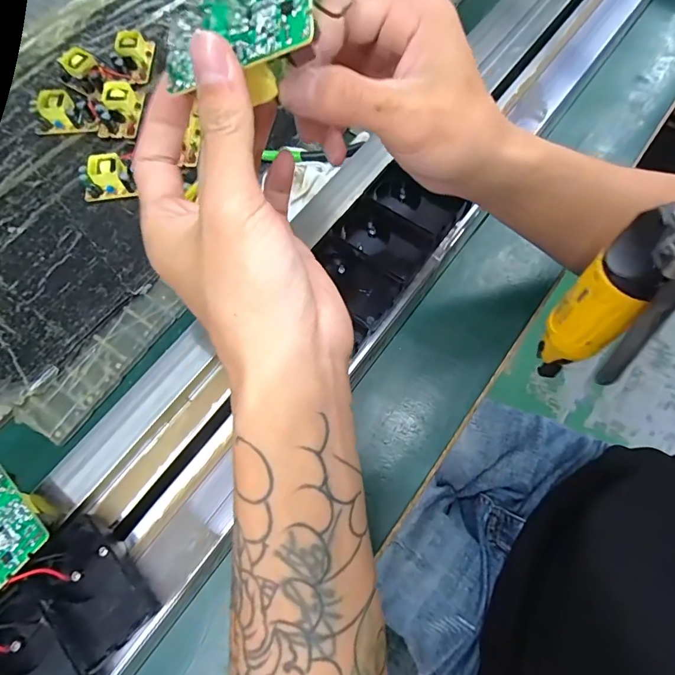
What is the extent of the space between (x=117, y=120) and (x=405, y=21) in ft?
1.15

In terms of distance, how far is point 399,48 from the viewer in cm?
19.6

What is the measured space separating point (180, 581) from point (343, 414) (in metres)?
0.16

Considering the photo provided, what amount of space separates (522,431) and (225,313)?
40.9cm

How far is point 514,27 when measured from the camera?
1.376 ft

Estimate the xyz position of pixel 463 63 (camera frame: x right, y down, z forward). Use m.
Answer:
(0.058, -0.127, 0.196)

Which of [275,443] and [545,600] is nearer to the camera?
[275,443]

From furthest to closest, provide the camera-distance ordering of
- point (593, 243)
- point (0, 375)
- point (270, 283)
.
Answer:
1. point (0, 375)
2. point (593, 243)
3. point (270, 283)

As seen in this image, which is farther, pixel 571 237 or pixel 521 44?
pixel 521 44

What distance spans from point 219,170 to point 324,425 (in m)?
0.10

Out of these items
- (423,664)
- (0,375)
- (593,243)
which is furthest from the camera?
(423,664)

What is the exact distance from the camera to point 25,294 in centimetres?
36.2

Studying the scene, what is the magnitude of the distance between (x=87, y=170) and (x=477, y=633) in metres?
0.54

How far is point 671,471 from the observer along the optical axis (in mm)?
254

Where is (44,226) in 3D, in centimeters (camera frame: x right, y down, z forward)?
(-26.9, -10.2, 38.8)

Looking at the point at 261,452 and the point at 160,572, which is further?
the point at 160,572

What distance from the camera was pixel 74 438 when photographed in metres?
0.33

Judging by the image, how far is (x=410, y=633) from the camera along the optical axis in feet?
1.33

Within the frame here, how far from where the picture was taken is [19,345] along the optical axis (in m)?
0.34

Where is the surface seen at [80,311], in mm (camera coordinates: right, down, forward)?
(-218, -22, 357)

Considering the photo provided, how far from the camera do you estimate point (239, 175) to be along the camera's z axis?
5.97 inches

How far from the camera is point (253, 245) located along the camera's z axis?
15.2 cm

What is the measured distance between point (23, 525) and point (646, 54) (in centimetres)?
71.7
